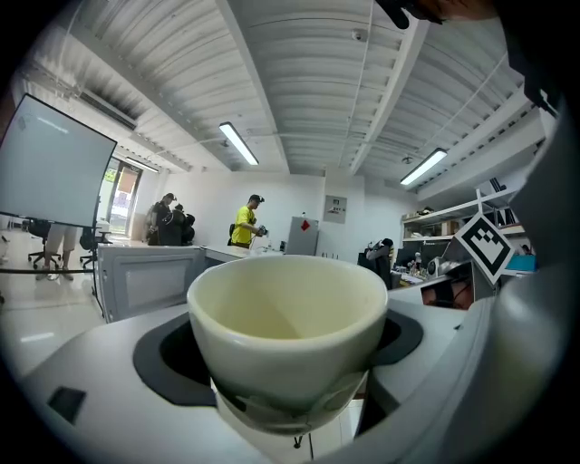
What distance is there between the surface at 182,190 and the surface at 380,213?
A. 9.96 metres B. 3.23 metres C. 17.49 metres D. 5.67 metres
D
Checking: how far is the surface at 383,231 from my camera right now?
A. 2.82 metres B. 1.81 metres
A
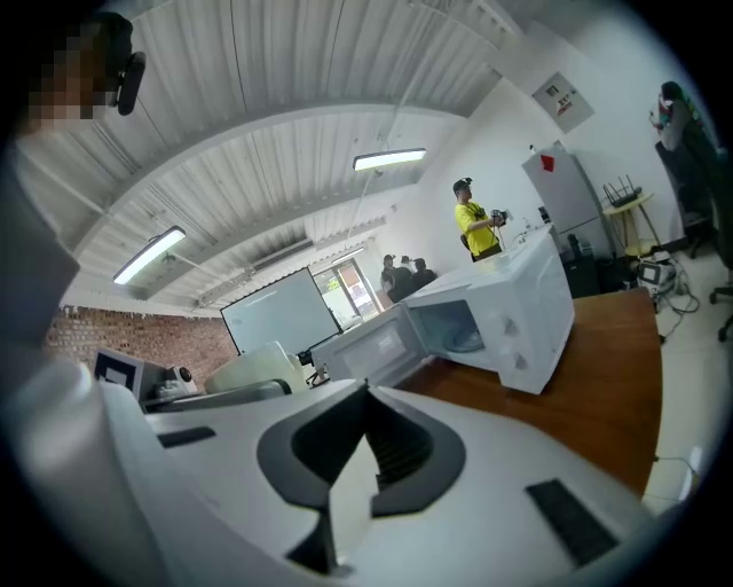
What distance is there between the surface at 430,161 and the surface at 314,318?
A. 3.49 metres B. 4.99 metres
A
Checking: how far is the surface at 302,170 from my camera right now?
A. 3.86 metres B. 1.92 metres
B
